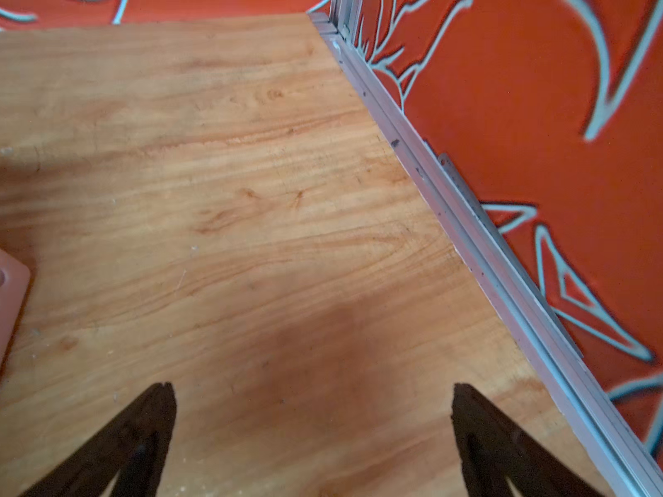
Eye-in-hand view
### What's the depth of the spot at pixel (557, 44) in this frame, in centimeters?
about 21.0 centimeters

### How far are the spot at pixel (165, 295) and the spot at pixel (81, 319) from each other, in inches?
about 1.8 inches

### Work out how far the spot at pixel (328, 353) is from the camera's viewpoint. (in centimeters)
about 17.1 centimeters

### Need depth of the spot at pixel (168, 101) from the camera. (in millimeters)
about 258 millimeters

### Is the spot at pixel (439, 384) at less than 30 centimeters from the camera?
yep

